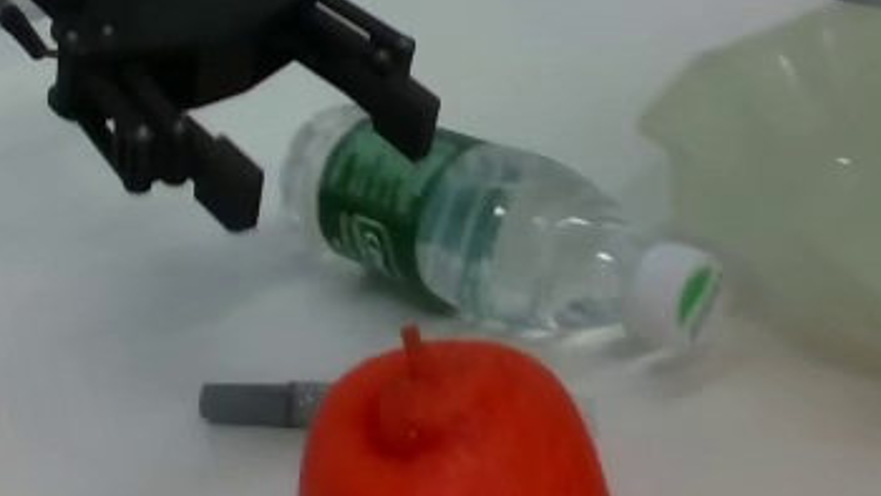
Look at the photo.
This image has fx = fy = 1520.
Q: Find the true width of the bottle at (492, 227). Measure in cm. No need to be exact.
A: 6
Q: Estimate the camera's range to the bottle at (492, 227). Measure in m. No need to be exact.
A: 0.51
